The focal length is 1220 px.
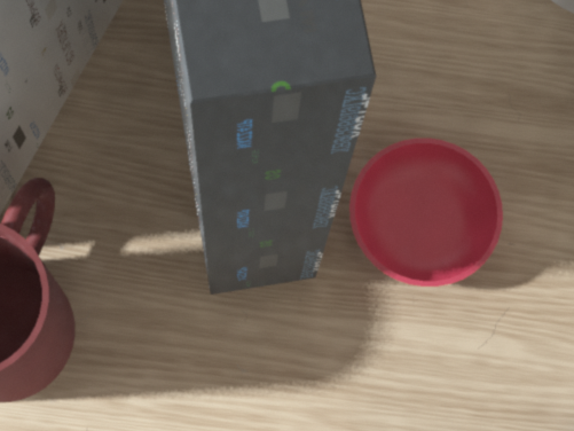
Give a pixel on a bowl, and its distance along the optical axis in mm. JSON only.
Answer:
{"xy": [426, 212], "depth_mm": 685}

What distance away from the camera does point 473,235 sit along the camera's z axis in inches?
26.73

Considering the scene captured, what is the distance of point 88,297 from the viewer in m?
0.669

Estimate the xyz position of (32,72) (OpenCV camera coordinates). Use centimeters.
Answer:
(-13.0, -7.3, 62.2)

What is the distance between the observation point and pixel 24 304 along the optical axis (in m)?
0.663

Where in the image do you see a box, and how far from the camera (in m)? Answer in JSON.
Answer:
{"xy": [262, 63], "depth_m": 0.381}

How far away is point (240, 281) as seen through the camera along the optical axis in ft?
2.134

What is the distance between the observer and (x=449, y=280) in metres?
0.657

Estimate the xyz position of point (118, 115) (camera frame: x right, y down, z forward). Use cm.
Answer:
(-9.6, -5.7, 69.7)

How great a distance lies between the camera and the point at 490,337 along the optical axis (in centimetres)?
67.3

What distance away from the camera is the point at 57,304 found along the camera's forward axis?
60.1cm

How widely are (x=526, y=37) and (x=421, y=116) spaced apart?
81 mm

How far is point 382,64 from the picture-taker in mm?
711
